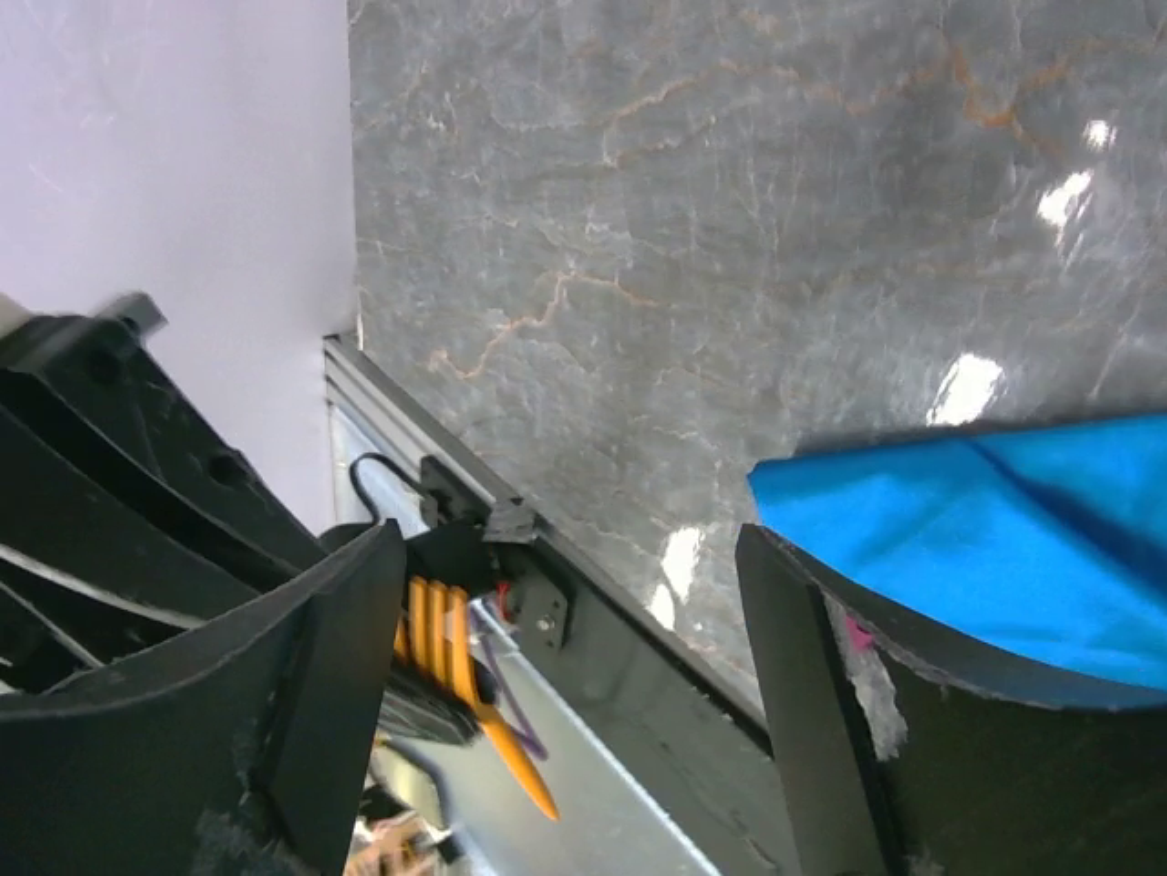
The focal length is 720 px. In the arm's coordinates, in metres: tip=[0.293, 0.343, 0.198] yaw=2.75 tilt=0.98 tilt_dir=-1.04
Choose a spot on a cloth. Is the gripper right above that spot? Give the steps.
Cloth: at (1023, 539)
Spot straight below the gripper: (954, 387)
Offset right in the image: about 0.039 m
Offset up in the image: about -0.038 m
Image right, in the arm's axes = (cos(yaw), sin(yaw)) = (cos(2.75), sin(2.75)) = (-0.924, 0.382)
Image up, in the arm's axes = (-sin(yaw), cos(yaw)) = (-0.382, -0.924)
Move = offset right * image right + offset up * image up = 0.039 * (-0.924, 0.382) + (-0.038) * (-0.382, -0.924) = (-0.022, 0.050) m
Target = tip + move = (0.293, 0.343) + (-0.022, 0.050) = (0.271, 0.393) m
Distance to move = sqrt((-0.022)^2 + 0.050^2) = 0.055 m
Lined up (within 0.02 m)? 0.055 >= 0.02, so no
